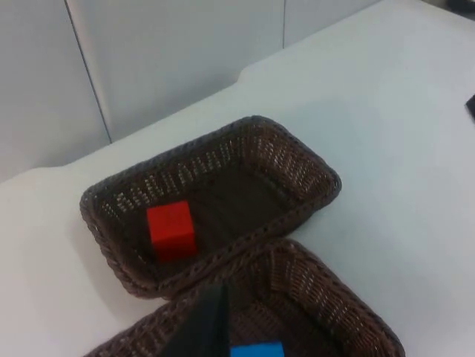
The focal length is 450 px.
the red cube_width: 4.8 centimetres
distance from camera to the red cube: 52.9 centimetres
